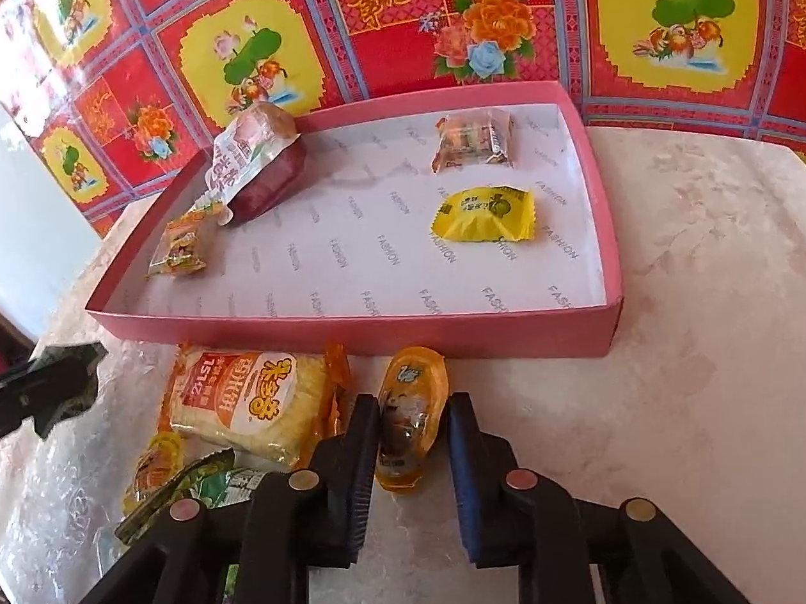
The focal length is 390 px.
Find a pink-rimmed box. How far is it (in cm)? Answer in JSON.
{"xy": [398, 156], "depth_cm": 23.6}
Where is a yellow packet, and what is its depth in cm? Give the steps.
Position in the image: (483, 213)
Edges: (483, 186), (483, 240)
Size in pixels = 240 − 186 = 54 px
Real size ≈ 2.4 cm
Distance from the camera = focal length × real size ÷ size in pixels = 390 × 2.4 ÷ 54 = 17.3 cm
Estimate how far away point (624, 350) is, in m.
0.128
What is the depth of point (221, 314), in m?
0.189
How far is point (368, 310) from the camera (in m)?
0.167
